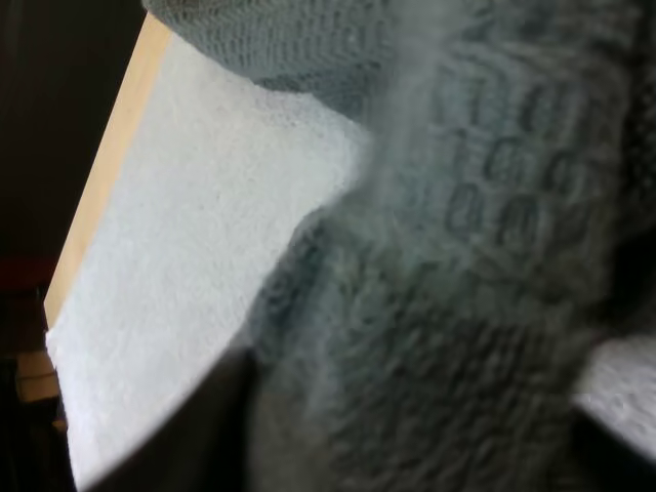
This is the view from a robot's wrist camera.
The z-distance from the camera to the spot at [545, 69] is 4.3 in.
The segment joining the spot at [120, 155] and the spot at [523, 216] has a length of 14.0 in.
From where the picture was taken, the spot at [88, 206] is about 18.9 in away.
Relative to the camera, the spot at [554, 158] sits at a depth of 4.3 in.
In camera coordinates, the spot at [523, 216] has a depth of 4.3 in.
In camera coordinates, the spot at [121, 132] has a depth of 16.1 in.
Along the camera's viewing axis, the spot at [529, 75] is 4.3 in out.
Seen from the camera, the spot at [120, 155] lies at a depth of 16.3 in.
